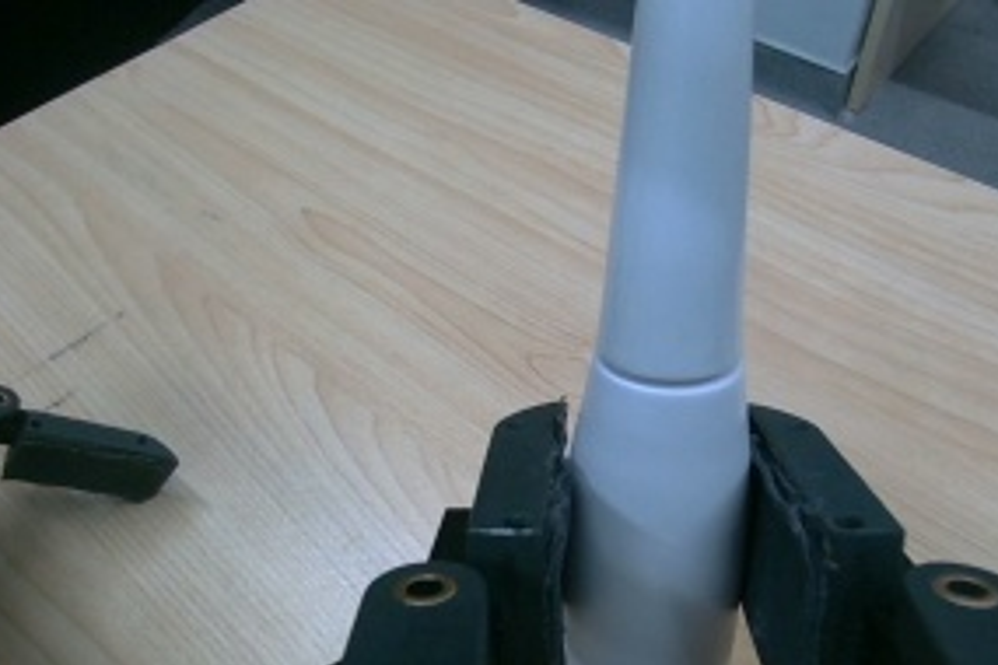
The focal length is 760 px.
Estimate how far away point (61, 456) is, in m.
0.210
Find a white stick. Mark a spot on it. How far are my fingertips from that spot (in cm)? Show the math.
Where the fingertips would meet: pixel (643, 463), depth ≈ 11.2 cm
White stick: pixel (660, 453), depth ≈ 8.4 cm
Forward = object depth - fingertip depth = 8.4 - 11.2 = -2.8 cm
Right of the fingertips ≈ 0.0 cm
Down from the fingertips ≈ -0.3 cm
Straight-line distance = √(forward² + right² + down²) = √((-2.8)² + 0.0² + (-0.3)²) = 2.8 cm
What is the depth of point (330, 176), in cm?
32.2
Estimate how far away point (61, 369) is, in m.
0.265
